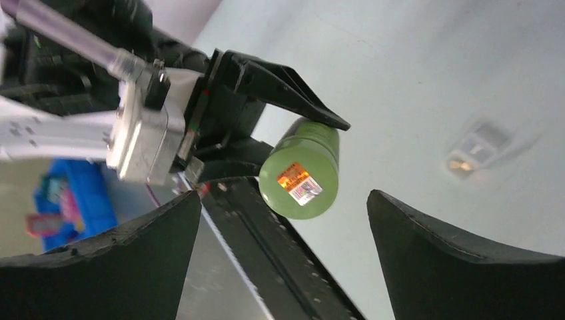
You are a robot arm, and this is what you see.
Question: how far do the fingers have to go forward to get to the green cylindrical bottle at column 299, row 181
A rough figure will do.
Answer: 2 cm

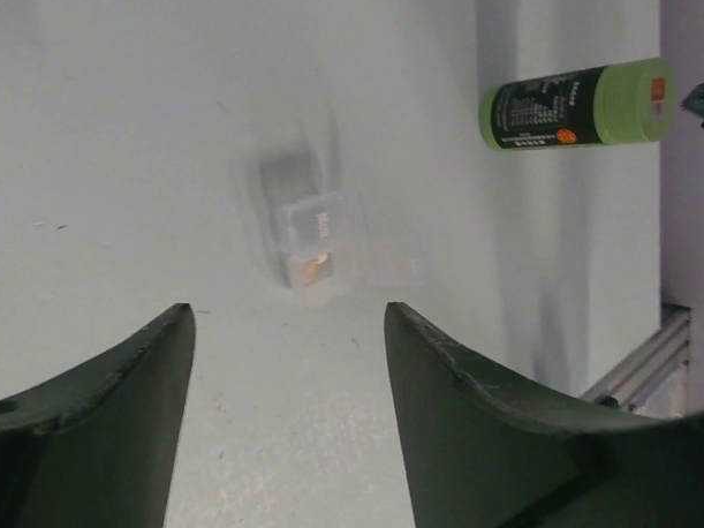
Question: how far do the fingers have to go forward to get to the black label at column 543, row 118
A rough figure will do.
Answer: 20 cm

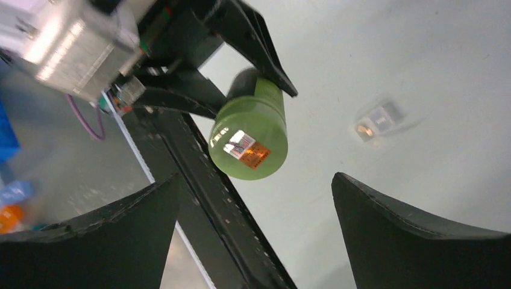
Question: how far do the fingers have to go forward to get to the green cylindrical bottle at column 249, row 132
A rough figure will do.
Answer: 2 cm

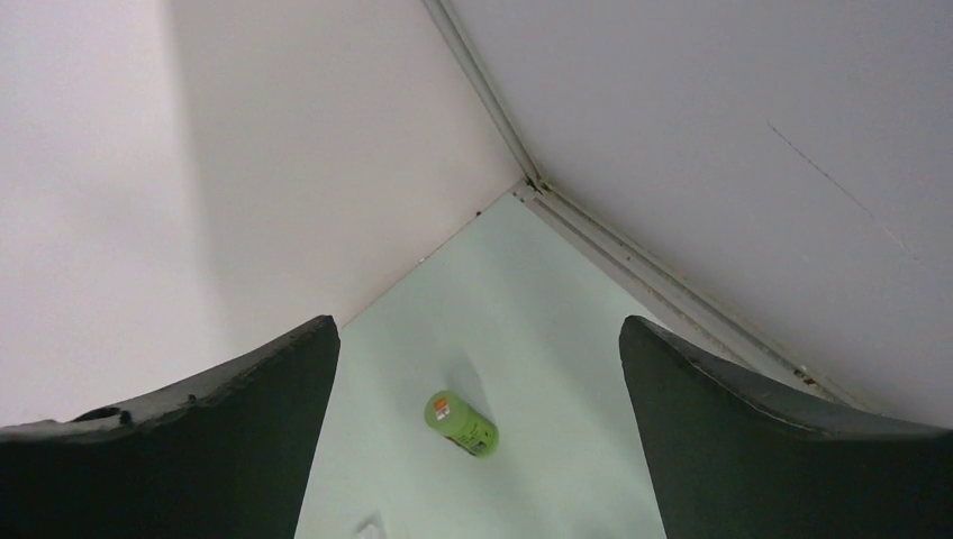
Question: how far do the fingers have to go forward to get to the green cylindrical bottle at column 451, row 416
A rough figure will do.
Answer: 15 cm

